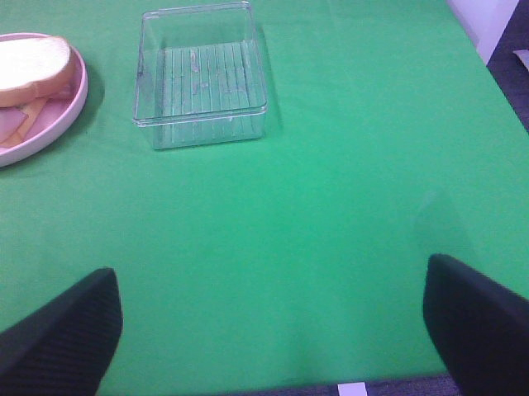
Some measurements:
What's the depth to the plate near [59, 113], in centimetres? No need to be exact. Format: JSON Answer: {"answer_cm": 46}
Tell me the sideways offset of the plate near [59, 113] relative to the end effector. Report lengths in centimetres. No need to be exact. Format: JSON Count right as positive. Answer: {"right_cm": -22}
